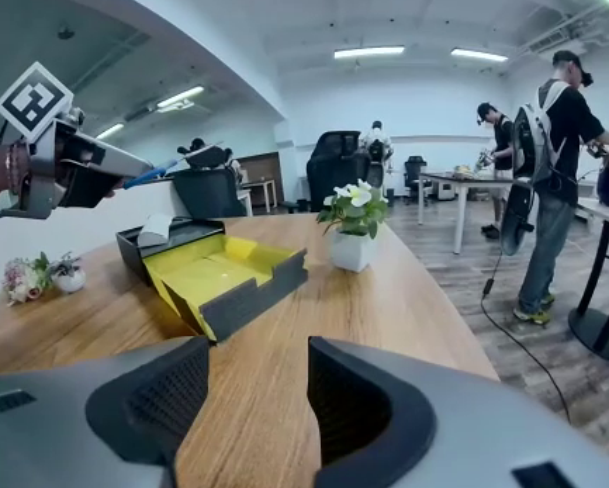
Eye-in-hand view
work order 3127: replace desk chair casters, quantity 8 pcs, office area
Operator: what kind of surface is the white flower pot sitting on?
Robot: a light wooden tabletop
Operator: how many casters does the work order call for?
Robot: it calls for 8 pcs.
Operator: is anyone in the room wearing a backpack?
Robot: yes, a person standing on the right has one on.
Operator: I want to know how far the box at 220,272 is from the camera.
Robot: 14.7 inches
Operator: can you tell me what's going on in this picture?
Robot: a gripper faces a wooden table with an open black and yellow box and potted flowers, while people work at other tables in the room behind it.
